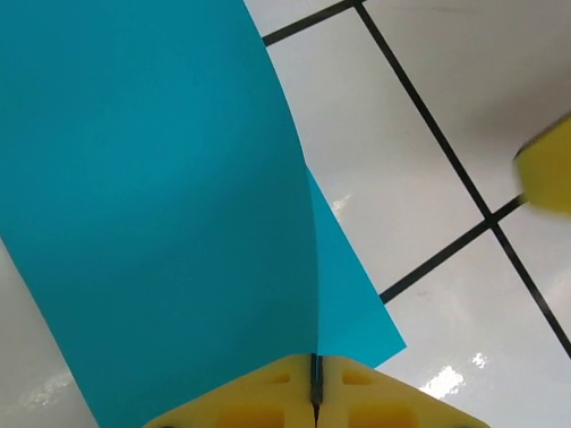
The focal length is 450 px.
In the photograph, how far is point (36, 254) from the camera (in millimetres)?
138

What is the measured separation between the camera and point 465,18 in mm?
180

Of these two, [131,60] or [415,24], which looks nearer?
[131,60]

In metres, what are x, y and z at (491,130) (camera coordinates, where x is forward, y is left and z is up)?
(0.174, -0.082, 0.033)

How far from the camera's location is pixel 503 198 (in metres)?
0.171

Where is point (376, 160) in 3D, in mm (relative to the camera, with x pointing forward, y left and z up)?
(163, -34, 20)

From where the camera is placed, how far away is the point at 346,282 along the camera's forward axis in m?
0.154

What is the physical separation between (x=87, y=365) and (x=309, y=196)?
0.285 feet

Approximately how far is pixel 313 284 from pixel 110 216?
0.069 metres

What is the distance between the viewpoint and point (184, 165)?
0.491 feet

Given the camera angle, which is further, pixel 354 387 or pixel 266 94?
pixel 266 94

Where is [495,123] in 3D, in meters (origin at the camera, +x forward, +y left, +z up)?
(0.175, -0.085, 0.036)

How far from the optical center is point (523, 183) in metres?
0.108

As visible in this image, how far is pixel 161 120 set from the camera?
15.1 centimetres

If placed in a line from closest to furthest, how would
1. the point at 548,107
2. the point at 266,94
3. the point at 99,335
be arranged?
the point at 99,335, the point at 266,94, the point at 548,107

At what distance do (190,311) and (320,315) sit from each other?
4.2cm

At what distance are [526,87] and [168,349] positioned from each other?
171 mm

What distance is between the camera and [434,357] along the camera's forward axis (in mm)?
156

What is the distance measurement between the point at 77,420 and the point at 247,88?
117 millimetres

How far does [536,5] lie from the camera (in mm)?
189

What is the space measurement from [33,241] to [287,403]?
0.104m

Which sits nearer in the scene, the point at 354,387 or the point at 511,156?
the point at 354,387

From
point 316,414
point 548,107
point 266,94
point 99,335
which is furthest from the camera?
point 548,107
